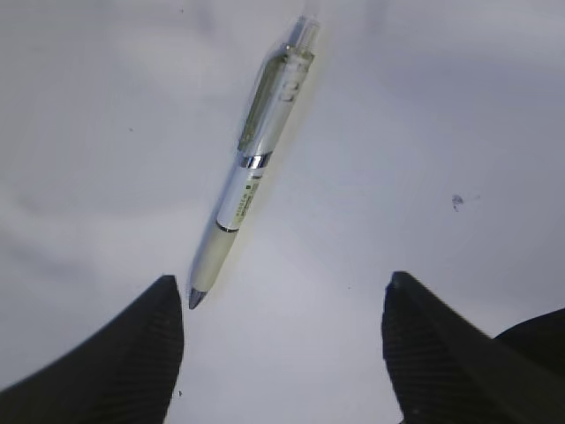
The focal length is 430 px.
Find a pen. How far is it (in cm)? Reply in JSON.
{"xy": [283, 71], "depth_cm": 16.6}
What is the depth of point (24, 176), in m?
0.20
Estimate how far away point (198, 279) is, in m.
0.21
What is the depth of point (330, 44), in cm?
16.9
